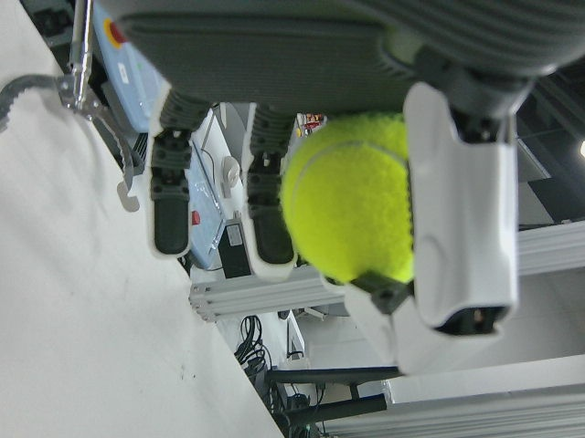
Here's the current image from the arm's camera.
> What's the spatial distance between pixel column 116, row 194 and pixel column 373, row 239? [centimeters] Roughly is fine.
42 centimeters.
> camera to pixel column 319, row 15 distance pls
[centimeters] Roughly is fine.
8 centimeters.
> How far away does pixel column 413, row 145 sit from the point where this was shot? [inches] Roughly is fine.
3 inches.
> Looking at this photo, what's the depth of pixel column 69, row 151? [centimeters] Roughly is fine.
41 centimeters.
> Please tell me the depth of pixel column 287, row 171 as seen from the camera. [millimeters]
128 millimeters.
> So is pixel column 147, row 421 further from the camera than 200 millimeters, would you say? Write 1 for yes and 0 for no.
1
